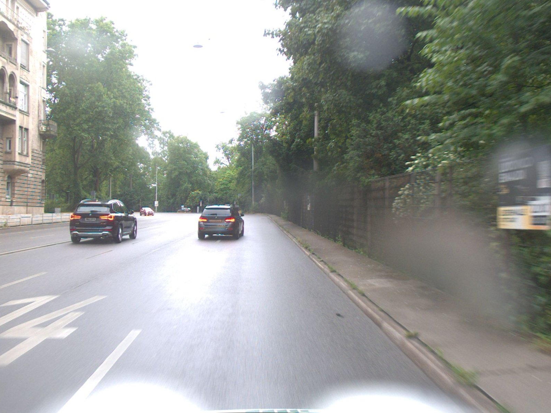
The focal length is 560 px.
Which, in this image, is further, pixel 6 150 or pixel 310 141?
pixel 6 150

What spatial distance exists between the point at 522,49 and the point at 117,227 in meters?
16.1

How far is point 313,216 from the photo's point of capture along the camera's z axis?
27.8 metres

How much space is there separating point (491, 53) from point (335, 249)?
9.27m

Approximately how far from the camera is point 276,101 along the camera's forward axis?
3366cm

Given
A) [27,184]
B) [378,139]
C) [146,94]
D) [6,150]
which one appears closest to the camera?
[378,139]

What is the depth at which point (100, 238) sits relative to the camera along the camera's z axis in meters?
20.3

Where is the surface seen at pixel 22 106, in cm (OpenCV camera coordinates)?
(-2038, -769, 4432)

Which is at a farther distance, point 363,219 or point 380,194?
point 363,219

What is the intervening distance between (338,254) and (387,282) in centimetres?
544

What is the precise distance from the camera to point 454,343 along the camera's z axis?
18.5 feet

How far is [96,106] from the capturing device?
63329 mm

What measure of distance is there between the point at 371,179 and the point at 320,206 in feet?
36.6

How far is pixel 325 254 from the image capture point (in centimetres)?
1538

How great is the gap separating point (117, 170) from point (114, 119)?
9.67 metres

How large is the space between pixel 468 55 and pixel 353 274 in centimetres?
443

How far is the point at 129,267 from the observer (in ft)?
42.6

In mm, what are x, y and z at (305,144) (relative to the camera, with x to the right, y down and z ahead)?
(1764, -3483, 32669)

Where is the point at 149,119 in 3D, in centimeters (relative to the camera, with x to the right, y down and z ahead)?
(-1801, -1192, 7913)

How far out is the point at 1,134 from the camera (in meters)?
42.3

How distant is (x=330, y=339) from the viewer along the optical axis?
21.1 feet

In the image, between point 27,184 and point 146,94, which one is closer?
point 27,184

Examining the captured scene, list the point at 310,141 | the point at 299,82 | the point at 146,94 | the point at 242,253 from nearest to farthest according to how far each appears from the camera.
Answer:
1. the point at 242,253
2. the point at 299,82
3. the point at 310,141
4. the point at 146,94
